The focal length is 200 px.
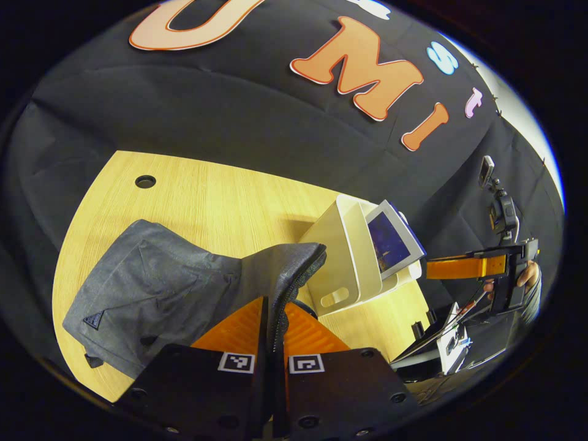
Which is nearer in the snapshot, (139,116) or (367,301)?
(139,116)

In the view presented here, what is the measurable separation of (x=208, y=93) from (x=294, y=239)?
49.7cm

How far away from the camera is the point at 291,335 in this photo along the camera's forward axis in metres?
0.088

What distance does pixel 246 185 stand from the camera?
23.25 inches

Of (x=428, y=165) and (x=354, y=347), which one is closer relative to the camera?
(x=354, y=347)

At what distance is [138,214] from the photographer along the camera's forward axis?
339 millimetres

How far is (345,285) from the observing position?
13.47 inches

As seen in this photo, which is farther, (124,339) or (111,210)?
(111,210)

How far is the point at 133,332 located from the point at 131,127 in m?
0.559

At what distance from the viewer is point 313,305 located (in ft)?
1.334

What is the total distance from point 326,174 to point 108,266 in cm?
76.3

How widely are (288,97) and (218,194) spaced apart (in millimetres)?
361

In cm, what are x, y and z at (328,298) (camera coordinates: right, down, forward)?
(8.5, 20.4, 41.9)

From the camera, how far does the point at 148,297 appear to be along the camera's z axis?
0.732 feet

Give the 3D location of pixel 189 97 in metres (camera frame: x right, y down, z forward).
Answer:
(-0.242, -0.352, 0.341)

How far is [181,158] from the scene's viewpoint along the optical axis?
515mm

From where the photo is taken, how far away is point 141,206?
353 millimetres
